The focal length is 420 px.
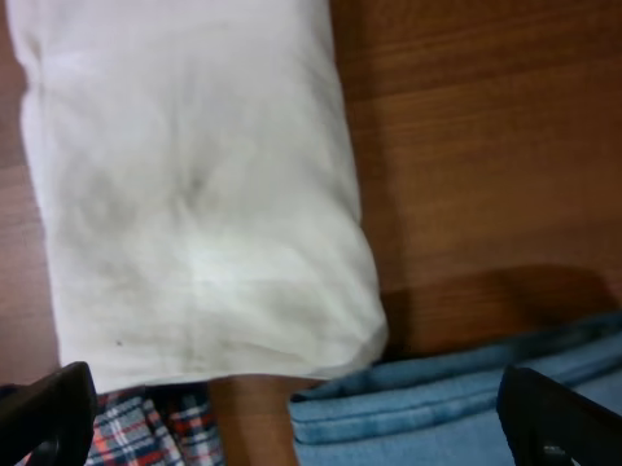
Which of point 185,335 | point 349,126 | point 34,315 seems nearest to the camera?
point 185,335

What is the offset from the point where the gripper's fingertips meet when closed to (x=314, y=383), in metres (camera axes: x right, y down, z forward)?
(0.003, 0.051, 0.145)

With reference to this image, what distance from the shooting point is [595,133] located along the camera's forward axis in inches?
8.43

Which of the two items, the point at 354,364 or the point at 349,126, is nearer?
the point at 354,364

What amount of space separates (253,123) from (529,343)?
6.62 inches

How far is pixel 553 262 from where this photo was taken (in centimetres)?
21.8

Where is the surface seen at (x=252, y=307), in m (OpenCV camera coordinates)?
(-0.029, 0.036, 0.205)

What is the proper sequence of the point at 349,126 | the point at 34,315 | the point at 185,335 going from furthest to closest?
the point at 34,315, the point at 349,126, the point at 185,335

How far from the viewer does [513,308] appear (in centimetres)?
22.1

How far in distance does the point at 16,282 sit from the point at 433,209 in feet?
0.884

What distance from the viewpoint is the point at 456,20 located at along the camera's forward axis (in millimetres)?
225

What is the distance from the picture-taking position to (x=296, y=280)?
0.205 meters

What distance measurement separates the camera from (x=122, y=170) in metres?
0.215

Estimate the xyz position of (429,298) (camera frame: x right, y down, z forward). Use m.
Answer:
(0.064, 0.035, 0.228)

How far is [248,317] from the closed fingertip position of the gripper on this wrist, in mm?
114

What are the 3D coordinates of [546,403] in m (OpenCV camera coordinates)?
(0.045, 0.032, 0.080)

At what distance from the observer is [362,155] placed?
0.767 feet

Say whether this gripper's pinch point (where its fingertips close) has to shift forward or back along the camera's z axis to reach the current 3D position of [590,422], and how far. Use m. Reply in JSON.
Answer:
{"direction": "back", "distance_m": 0.026}

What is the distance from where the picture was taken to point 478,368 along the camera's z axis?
193 millimetres

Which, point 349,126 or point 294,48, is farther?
point 349,126

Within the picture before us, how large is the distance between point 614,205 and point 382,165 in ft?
0.389

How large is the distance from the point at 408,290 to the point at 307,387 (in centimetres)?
8.0

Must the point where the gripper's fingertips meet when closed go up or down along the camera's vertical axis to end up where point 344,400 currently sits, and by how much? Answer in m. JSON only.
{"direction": "down", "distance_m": 0.042}

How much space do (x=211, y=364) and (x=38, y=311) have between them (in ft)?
0.492

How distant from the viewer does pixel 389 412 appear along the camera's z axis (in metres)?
0.185

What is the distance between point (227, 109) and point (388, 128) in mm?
87

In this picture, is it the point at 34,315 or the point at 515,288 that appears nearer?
the point at 515,288
